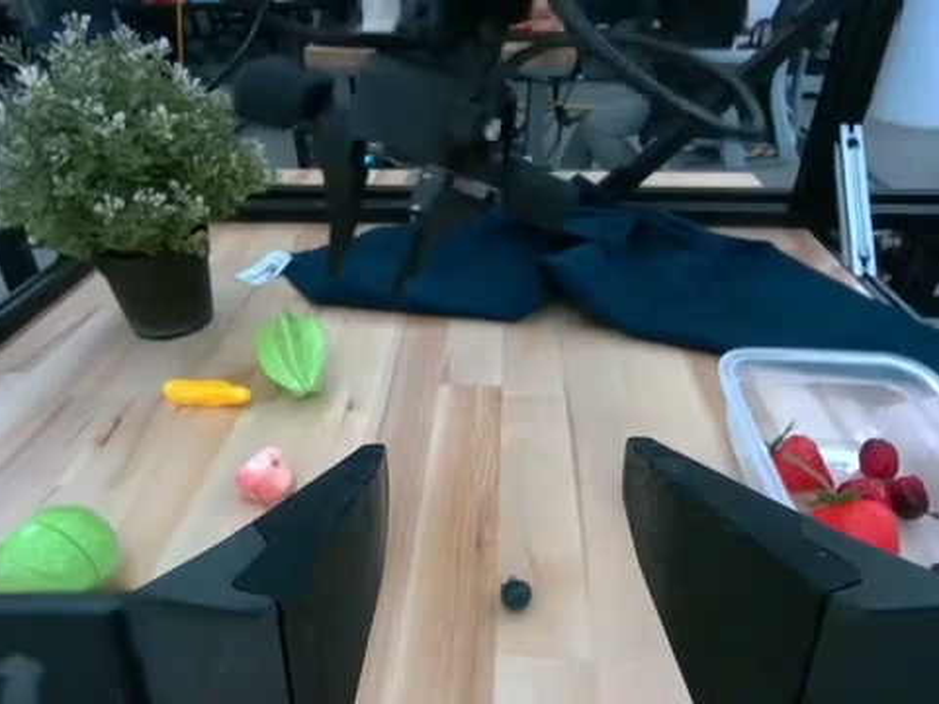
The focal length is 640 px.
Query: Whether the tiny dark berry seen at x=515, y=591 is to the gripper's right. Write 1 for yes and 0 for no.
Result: 1
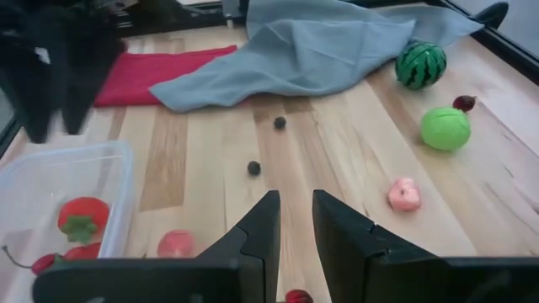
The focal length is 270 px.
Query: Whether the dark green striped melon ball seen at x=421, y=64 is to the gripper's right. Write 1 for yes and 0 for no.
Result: 1
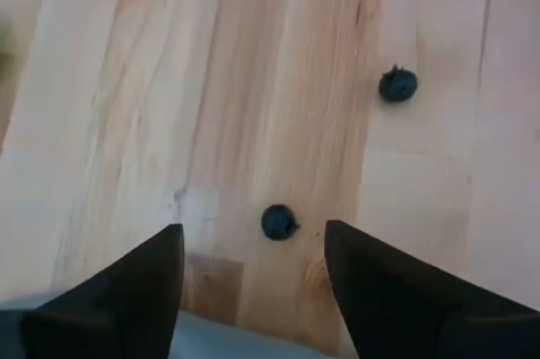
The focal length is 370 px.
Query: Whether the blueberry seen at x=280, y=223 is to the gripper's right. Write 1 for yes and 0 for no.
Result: 1
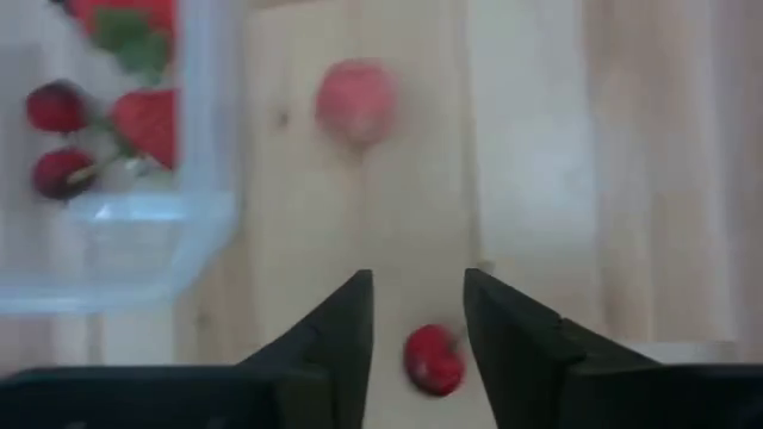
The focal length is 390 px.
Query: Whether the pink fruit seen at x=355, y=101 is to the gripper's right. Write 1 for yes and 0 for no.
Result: 0
